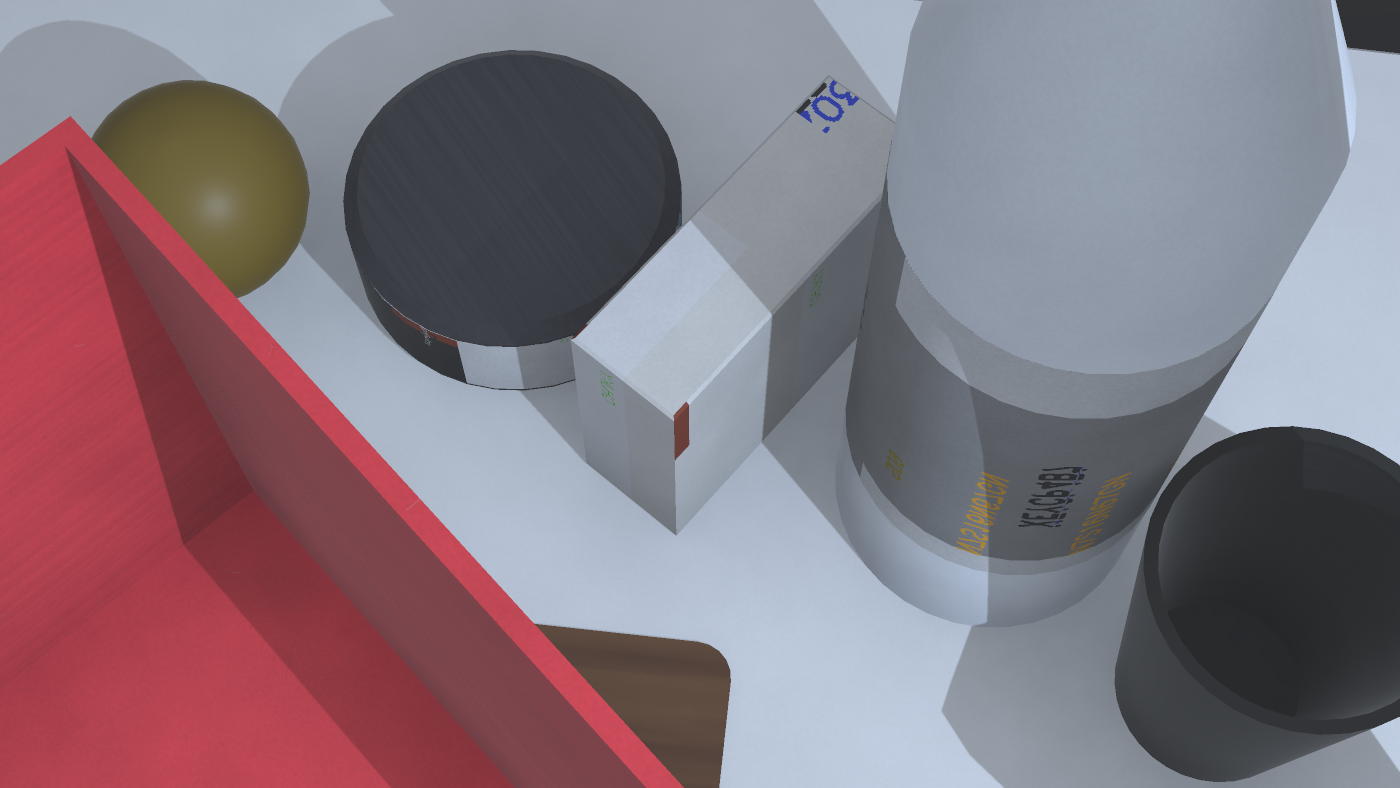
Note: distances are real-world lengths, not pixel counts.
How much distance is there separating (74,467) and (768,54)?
228 millimetres

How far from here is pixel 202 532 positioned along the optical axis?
1.653 feet

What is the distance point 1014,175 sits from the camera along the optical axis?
32.4 cm

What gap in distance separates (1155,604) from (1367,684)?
0.07 m

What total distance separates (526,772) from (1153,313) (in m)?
0.17

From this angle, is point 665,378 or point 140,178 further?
point 140,178

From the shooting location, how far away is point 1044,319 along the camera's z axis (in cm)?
34.7

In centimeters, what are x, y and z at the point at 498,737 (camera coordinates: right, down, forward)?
(-4.3, 7.3, 43.3)

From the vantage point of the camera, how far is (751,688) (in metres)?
0.49

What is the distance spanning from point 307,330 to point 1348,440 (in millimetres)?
261

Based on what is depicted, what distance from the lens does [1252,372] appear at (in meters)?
0.53

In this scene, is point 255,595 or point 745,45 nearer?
point 255,595

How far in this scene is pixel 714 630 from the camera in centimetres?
49.8

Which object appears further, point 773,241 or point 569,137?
point 569,137

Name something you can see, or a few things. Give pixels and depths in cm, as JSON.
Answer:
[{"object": "box", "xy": [736, 310], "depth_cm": 45.0}, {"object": "ball", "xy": [214, 174], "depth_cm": 48.8}]

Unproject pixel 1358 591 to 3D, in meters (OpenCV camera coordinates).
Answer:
(0.147, 0.044, 0.455)

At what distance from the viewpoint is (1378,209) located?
54.6cm

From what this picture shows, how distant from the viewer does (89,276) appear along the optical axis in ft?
1.28
